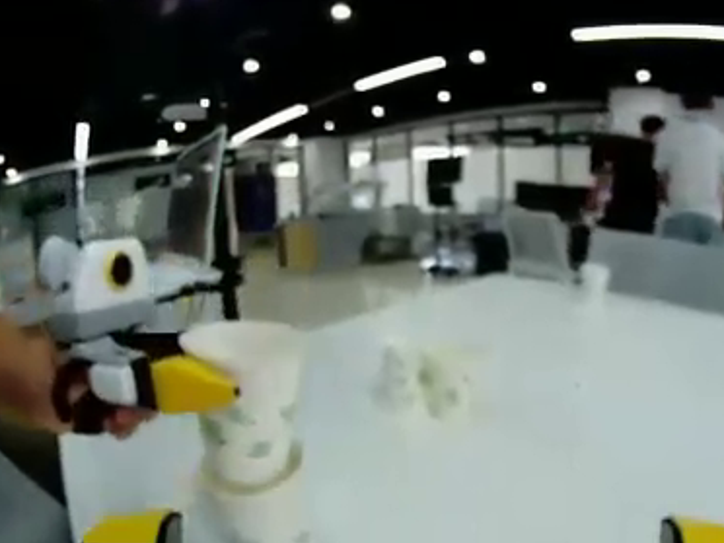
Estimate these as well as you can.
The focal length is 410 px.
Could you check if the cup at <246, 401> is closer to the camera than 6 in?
No
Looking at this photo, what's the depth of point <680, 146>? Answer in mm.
1725 mm
